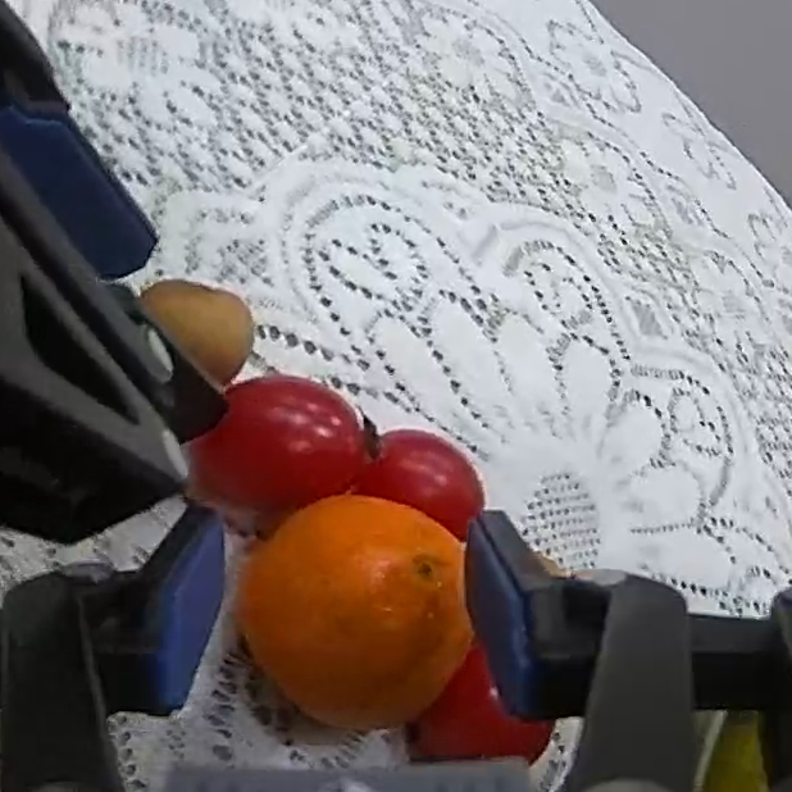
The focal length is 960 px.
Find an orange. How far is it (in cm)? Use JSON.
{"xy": [353, 618], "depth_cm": 16.3}
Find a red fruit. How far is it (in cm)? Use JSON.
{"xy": [288, 445], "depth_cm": 18.8}
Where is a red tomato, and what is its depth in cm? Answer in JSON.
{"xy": [417, 468], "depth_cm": 20.2}
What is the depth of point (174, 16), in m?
0.286
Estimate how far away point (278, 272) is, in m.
0.247
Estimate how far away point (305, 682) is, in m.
0.166
